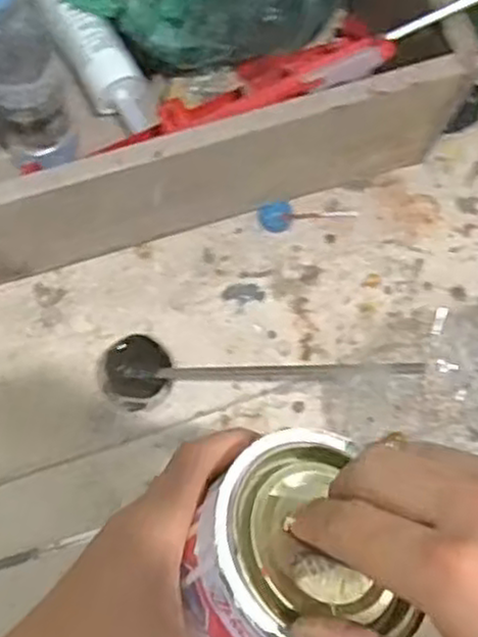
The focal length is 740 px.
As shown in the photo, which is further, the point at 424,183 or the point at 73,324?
the point at 424,183

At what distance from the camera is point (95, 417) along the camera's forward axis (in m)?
0.634

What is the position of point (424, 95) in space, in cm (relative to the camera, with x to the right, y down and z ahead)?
(14.1, -17.2, 59.6)

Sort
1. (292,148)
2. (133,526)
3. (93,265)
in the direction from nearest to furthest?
(133,526) → (292,148) → (93,265)

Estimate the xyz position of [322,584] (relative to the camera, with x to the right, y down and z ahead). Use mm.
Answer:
(33, 109, 309)

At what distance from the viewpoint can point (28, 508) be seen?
62.0 centimetres

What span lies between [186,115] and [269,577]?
406 mm

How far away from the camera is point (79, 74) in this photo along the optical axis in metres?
0.666

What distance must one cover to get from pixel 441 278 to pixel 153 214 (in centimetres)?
26.9

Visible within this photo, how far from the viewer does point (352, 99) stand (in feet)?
1.864

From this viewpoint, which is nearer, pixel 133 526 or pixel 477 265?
pixel 133 526

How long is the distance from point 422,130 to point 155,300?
0.892 feet

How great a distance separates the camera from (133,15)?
0.655 meters

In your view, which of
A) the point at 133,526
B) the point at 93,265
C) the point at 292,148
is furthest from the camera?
the point at 93,265

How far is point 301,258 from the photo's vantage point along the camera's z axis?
27.46 inches

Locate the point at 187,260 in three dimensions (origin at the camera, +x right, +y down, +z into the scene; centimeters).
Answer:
(-4.9, -5.3, 69.0)

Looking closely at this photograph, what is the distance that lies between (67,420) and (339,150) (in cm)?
32.5

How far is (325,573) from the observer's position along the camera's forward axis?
311 millimetres

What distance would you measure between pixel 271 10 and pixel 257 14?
1.2 centimetres

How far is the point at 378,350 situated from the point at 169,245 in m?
0.212

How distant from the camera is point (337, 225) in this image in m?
0.708

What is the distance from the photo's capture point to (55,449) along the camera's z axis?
2.056 feet

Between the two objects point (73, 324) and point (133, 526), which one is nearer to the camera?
point (133, 526)
